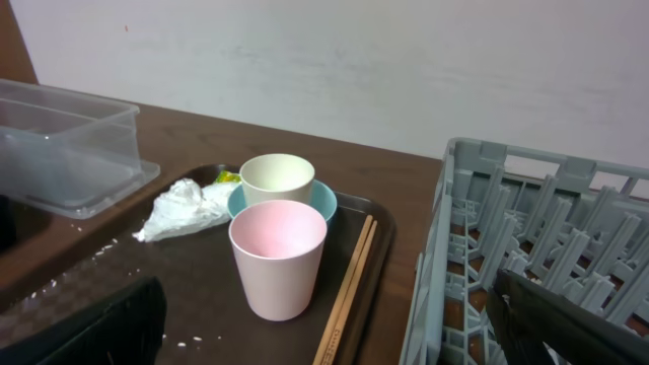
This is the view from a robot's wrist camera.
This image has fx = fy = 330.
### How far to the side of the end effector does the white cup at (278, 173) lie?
left 4.8 cm

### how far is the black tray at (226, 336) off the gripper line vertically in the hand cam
down 15.5 cm

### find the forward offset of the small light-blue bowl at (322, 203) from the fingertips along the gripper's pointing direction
25.8 cm

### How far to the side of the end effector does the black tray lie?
left 7.8 cm

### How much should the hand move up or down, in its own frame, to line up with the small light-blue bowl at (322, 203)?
down 10.7 cm

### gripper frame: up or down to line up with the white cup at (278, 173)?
down

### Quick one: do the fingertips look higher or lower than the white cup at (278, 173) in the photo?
lower

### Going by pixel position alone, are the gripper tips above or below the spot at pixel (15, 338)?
above

